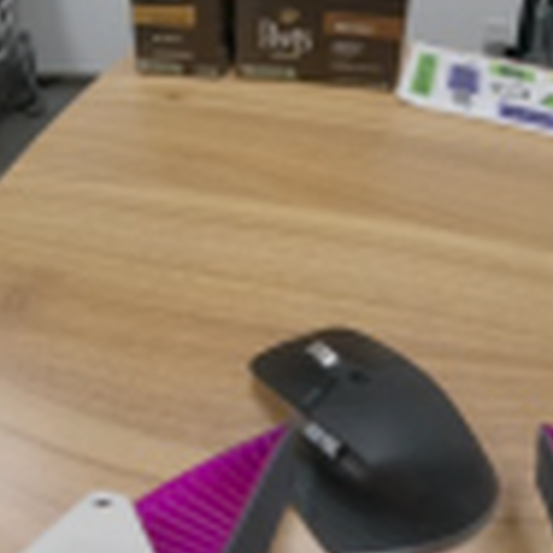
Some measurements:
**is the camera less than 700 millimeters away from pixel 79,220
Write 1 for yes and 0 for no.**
1

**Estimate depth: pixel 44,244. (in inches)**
Close to 12.6 inches.

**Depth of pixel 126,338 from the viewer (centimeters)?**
The camera is 26.9 centimeters from pixel 126,338.

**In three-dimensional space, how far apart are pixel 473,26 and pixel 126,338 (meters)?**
roughly 1.560 meters

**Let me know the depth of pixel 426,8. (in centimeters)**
That's 141.6 centimeters.

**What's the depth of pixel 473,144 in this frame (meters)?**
It's about 0.374 meters away.

